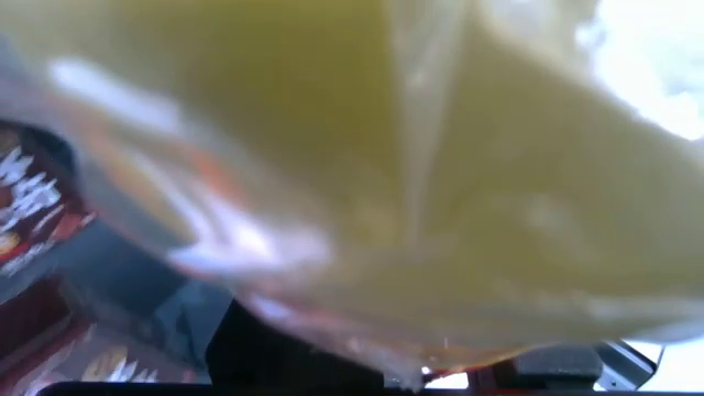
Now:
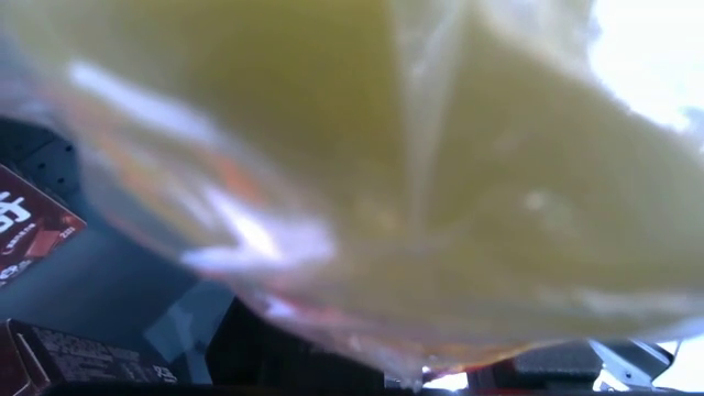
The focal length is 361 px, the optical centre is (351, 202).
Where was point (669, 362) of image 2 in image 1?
[652, 371]
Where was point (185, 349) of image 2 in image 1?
[192, 328]
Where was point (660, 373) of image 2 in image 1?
[644, 381]
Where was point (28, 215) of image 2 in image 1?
[57, 197]
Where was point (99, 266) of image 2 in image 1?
[115, 251]
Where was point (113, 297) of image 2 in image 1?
[127, 279]
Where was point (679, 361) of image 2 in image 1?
[662, 368]
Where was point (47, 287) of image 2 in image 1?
[68, 267]
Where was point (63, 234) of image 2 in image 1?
[85, 220]
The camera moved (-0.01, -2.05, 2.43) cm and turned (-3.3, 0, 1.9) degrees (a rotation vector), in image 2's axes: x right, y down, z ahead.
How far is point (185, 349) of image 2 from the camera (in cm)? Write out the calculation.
In image 1: (192, 328)
Lens distortion: small
Corrected for the turn = (192, 328) rotated by (3.3, 0, -1.9) degrees = (199, 310)
Parallax in y = 310 - 349 = -39 px
Pixels from centre = 310 - 202 = 108 px
Depth = (focal length × move down - pixels from centre × move ahead) / parallax = (361 × (-2.05) - 108 × 2.43) / (-39) = (-740.05 - 262.44) / (-39) = -1002.49 / (-39) = 25.7 cm
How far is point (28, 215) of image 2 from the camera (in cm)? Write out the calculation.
In image 1: (57, 197)
Lens distortion: small
Corrected for the turn = (57, 197) rotated by (3.3, 0, -1.9) degrees = (56, 186)
Parallax in y = 186 - 215 = -29 px
Pixels from centre = 186 - 202 = -16 px
Depth = (focal length × move down - pixels from centre × move ahead) / parallax = (361 × (-2.05) - (-16) × 2.43) / (-29) = (-740.05 - (-38.88)) / (-29) = -701.17 / (-29) = 24.2 cm
